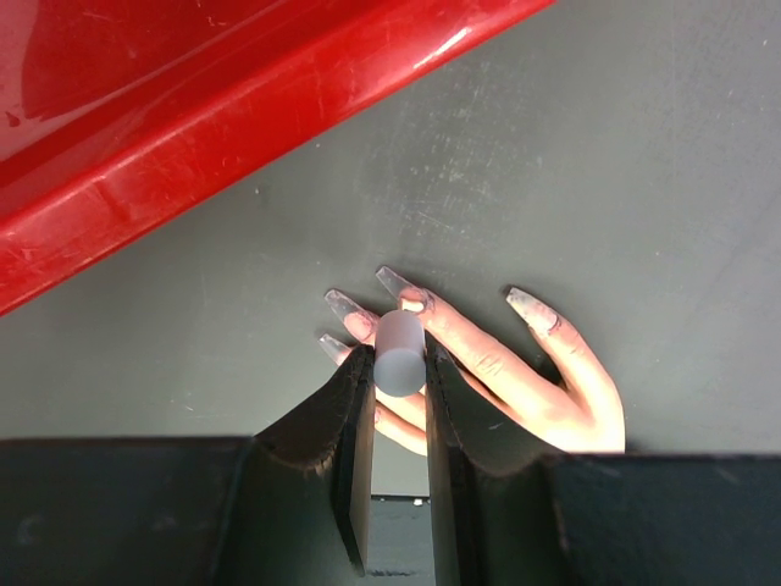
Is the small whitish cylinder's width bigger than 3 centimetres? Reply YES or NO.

NO

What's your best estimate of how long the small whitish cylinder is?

The object referred to as the small whitish cylinder is roughly 2.7 centimetres long.

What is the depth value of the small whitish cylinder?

From the viewpoint of this photo, the small whitish cylinder is 13.6 centimetres away.

